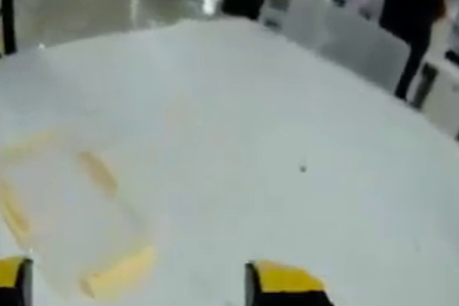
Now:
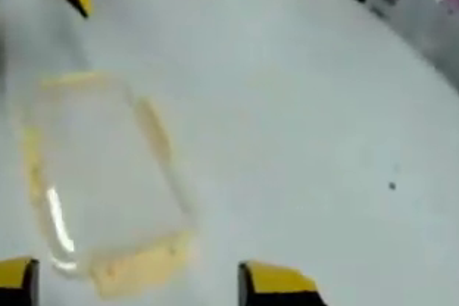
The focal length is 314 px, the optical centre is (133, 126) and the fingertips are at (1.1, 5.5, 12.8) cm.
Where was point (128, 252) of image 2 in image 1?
[103, 269]
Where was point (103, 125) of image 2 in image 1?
[56, 176]
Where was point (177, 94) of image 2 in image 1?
[112, 138]
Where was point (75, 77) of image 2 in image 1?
[21, 141]
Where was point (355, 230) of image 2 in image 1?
[287, 213]
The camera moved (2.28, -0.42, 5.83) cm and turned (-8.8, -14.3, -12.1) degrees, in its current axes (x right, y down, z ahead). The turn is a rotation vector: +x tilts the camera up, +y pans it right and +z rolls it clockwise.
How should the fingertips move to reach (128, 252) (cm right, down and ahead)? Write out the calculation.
In image 1: (103, 269)
Lens distortion: too large to triangulate
Depth by eye ≈ 19.3 cm
Right of the camera ≈ -0.3 cm
Down from the camera ≈ 8.2 cm
Offset = (right, down, depth) - fingertips = (-0.3, 8.2, 19.3) - (1.1, 5.5, 12.8) = (-1.4, 2.7, 6.5) cm
Between the fingers? no
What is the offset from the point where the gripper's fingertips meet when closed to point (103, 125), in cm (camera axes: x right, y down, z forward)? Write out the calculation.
In image 1: (56, 176)
Lens distortion: too large to triangulate
Depth by eye ≈ 26.8 cm
Right of the camera = (x - centre x) × depth / focal length = (103 - 133) × 26.8 / 314 = -2.6 cm
Down from the camera = (y - centre y) × depth / focal length = (125 - 126) × 26.8 / 314 = -0.1 cm
Offset = (right, down, depth) - fingertips = (-2.6, -0.1, 26.8) - (1.1, 5.5, 12.8) = (-3.7, -5.6, 14.0) cm
Between the fingers? no
